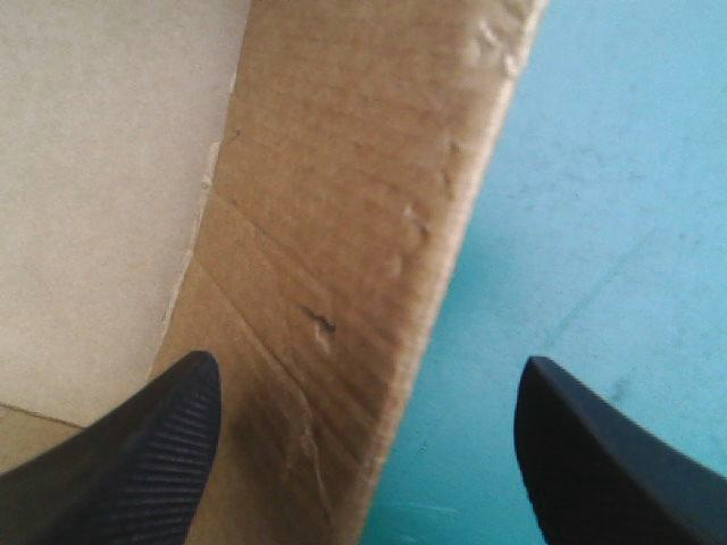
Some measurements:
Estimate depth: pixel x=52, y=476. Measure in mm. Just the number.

73

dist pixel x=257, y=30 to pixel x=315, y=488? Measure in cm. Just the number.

12.5

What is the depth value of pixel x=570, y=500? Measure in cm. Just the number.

9.5

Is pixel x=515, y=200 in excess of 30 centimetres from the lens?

no

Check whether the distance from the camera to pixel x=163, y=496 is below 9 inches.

yes

